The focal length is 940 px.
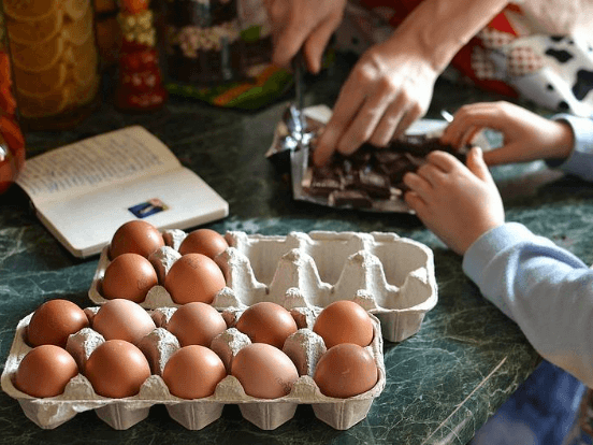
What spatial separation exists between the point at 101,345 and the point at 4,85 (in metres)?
0.63

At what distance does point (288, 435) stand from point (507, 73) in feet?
3.23

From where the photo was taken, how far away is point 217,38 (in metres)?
1.75

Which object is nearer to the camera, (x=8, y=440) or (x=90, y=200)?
(x=8, y=440)

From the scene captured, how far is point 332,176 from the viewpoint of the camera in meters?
1.44

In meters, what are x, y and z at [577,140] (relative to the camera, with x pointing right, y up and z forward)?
(0.44, 0.13, 1.48)

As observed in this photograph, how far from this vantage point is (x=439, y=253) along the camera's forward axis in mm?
1322

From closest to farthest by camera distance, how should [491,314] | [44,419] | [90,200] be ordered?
[44,419], [491,314], [90,200]

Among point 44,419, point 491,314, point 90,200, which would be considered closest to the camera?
point 44,419

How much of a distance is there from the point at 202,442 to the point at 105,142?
75 cm

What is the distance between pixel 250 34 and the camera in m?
1.81

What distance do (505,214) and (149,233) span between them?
556mm

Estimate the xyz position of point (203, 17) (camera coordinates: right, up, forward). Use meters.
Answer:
(-0.17, 0.37, 1.71)

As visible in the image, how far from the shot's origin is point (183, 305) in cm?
106

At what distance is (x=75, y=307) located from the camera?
41.3 inches

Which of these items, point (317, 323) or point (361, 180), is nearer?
point (317, 323)

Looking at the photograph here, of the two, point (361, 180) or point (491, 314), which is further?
point (361, 180)

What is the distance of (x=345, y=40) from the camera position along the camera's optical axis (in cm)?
194

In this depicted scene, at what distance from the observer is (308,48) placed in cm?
162

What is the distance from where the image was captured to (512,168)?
1.56m

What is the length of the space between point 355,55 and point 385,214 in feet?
2.03

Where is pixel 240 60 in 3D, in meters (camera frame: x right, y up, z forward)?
(-0.11, 0.31, 1.80)

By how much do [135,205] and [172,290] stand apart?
332 mm
